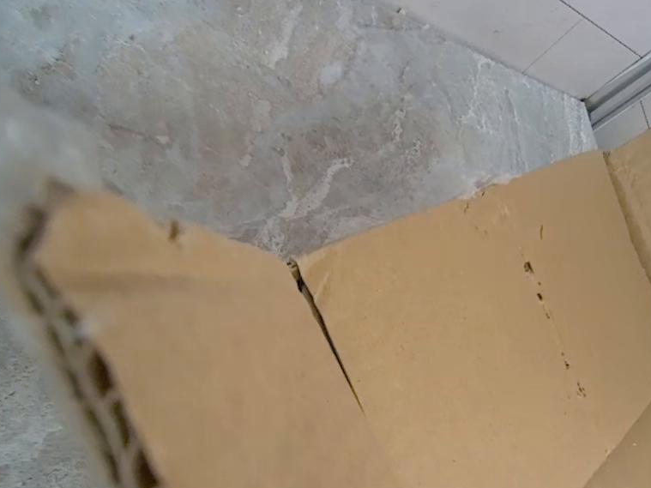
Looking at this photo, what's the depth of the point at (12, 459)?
about 25.5 centimetres
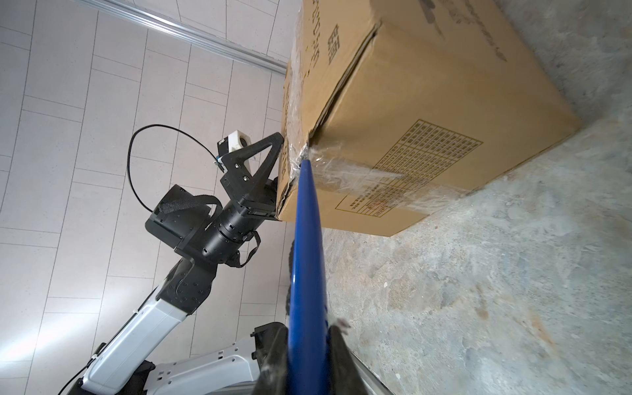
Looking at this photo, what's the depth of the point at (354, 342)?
about 39.8 centimetres
